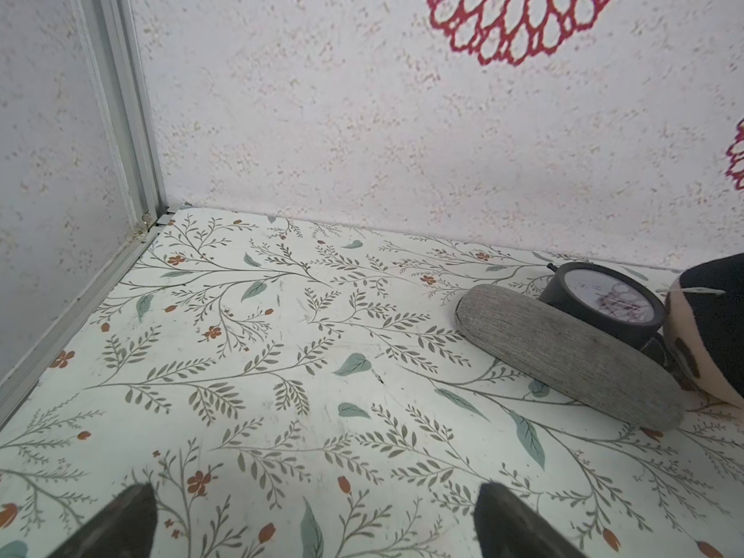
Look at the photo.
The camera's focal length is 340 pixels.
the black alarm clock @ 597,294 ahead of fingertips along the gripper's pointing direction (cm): 22
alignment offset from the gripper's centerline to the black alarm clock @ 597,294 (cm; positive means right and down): (24, 4)
